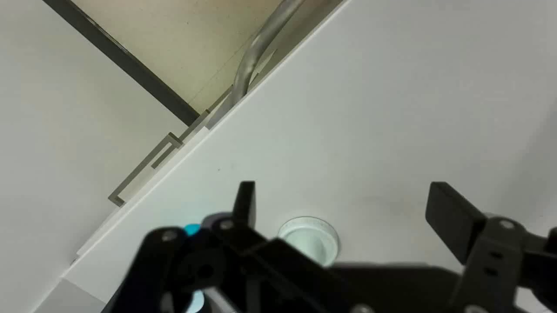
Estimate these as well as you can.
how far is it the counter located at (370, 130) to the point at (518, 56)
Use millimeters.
Estimated: 183 mm.
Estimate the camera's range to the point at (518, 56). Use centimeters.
Roughly 36.7 cm from the viewpoint.
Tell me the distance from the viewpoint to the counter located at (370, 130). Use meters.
Somewhere near 0.431 m.
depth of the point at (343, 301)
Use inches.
I'd say 2.8 in.
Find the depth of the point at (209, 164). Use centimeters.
It's 48.9 cm away.
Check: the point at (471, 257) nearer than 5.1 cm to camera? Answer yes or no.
No
